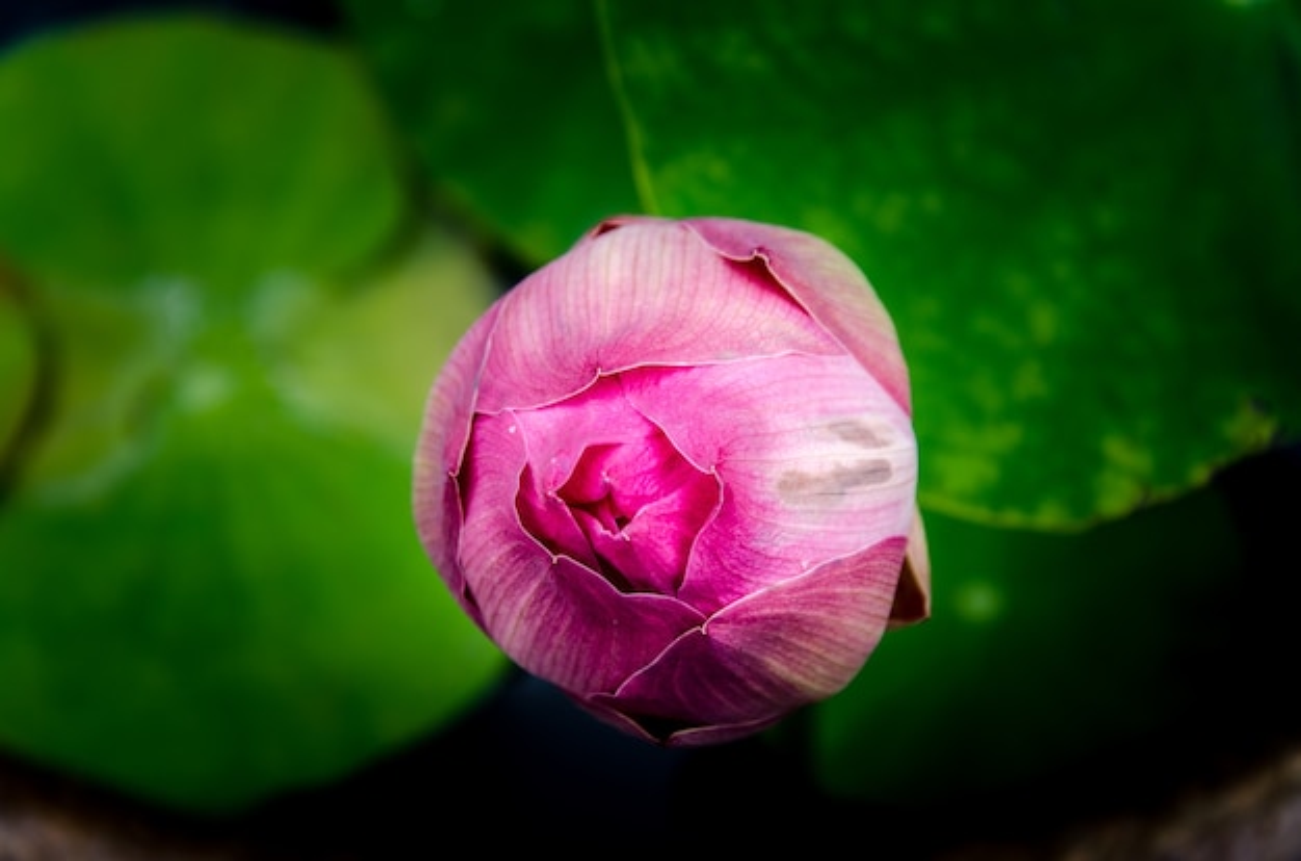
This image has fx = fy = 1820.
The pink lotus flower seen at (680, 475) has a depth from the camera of 22.5 cm.
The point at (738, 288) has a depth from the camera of 23.5 cm.
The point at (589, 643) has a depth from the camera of 23.0 cm.
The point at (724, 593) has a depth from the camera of 22.5 cm.
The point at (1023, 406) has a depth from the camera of 31.1 cm.
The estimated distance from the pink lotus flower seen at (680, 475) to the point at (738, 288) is 2.7 cm.
